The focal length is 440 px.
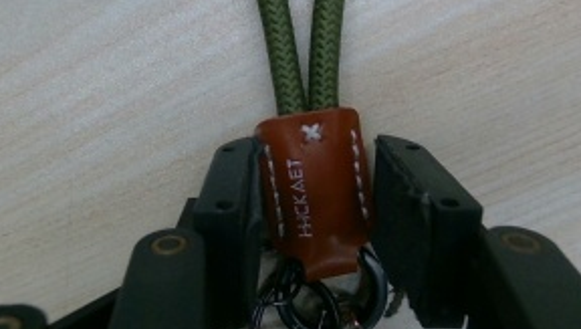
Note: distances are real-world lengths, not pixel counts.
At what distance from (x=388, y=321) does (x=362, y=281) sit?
1.6 cm

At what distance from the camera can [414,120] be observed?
11.5 cm

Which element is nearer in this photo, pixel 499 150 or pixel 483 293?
pixel 483 293

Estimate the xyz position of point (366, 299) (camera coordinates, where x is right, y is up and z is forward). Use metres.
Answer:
(0.018, -0.033, 0.108)

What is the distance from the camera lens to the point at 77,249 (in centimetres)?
11.8

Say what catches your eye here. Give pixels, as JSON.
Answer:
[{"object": "metal rings", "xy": [319, 313]}]

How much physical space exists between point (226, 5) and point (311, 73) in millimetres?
28

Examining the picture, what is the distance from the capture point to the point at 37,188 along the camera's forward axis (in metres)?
0.115

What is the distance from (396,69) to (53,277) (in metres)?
0.108

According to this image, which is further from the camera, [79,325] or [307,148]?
[307,148]

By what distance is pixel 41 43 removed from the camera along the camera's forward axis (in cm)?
11.0

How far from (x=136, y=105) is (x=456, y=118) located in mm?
84

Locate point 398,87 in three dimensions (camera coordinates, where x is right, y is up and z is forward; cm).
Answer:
(2.8, 2.0, 11.4)

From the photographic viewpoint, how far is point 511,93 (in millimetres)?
114

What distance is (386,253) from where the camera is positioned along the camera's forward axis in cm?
9.2

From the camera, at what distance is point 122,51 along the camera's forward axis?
111 mm

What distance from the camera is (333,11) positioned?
0.110m

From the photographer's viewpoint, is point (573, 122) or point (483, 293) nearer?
point (483, 293)
